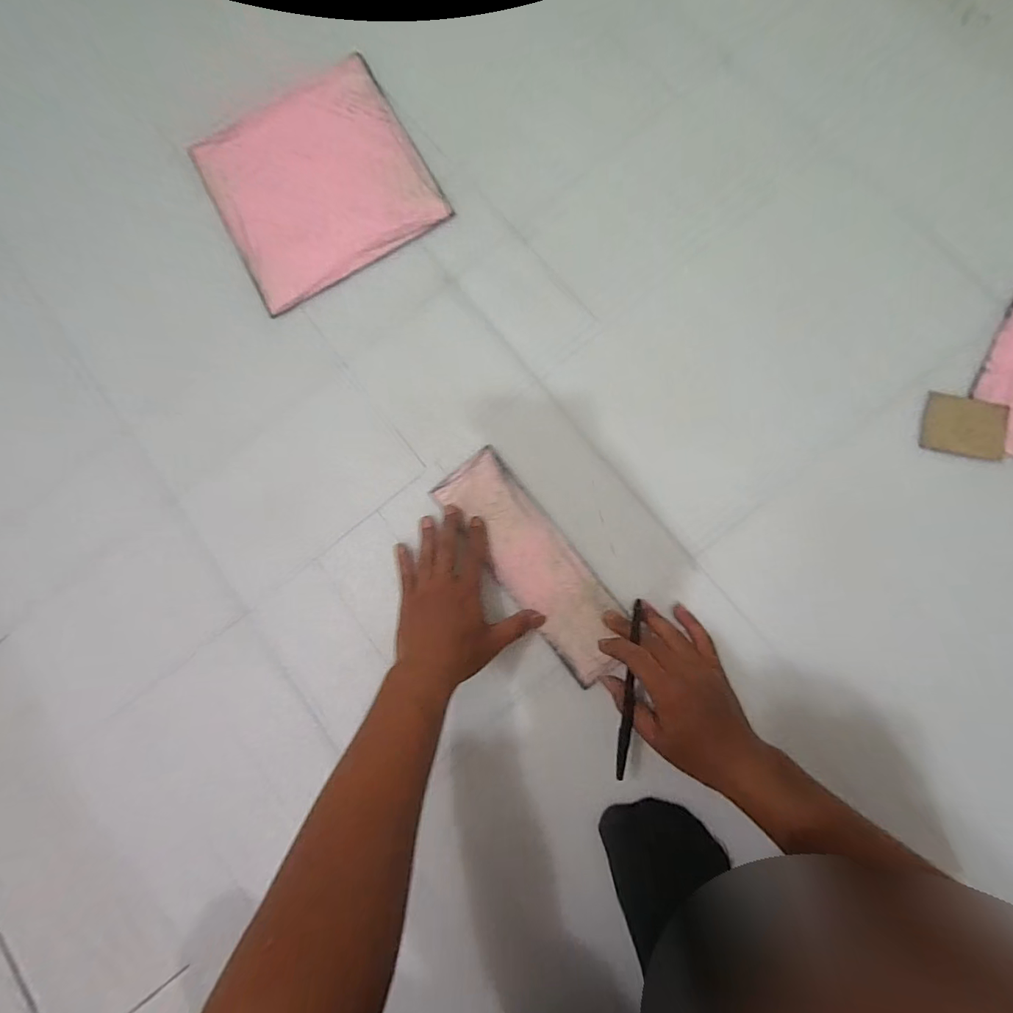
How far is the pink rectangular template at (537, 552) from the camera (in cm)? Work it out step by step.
Opposite edges: (457, 469), (622, 674)
Actual size across the line of sight ≈ 26.7 cm
Size in pixels = √((622 - 457)² + (674 - 469)²) = 263 px
Focal length ≈ 460 px
Distance = focal length × actual size / size in pixels = 460 × 26.7 / 263 = 46.7 cm
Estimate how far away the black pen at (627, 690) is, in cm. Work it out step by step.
Opposite edges: (640, 598), (620, 781)
Actual size across the line of sight ≈ 16.2 cm
Size in pixels = √((640 - 620)² + (781 - 598)²) = 184 px
Distance = focal length × actual size / size in pixels = 460 × 16.2 / 184 = 40.5 cm
